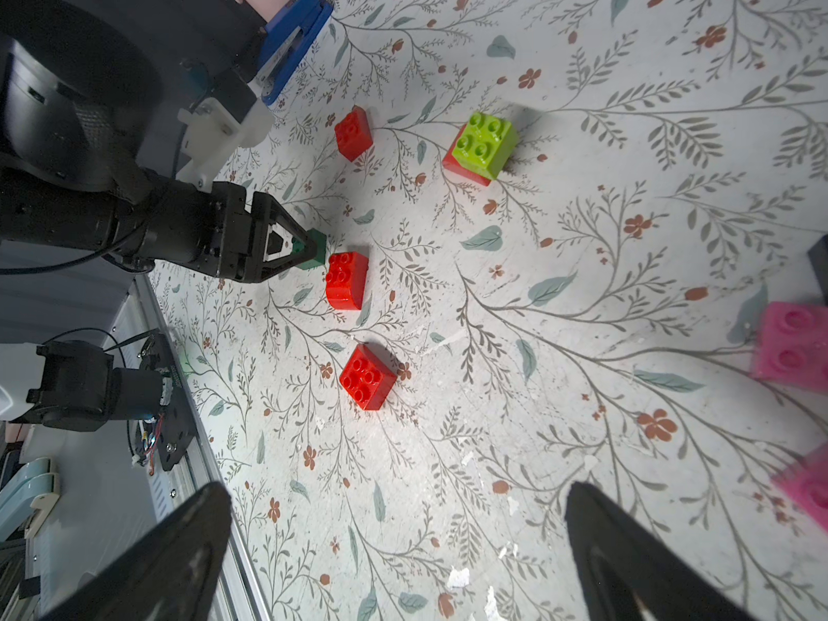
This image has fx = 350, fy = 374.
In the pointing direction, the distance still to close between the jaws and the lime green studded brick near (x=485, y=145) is 0.19 m.
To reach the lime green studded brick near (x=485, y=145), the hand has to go right.
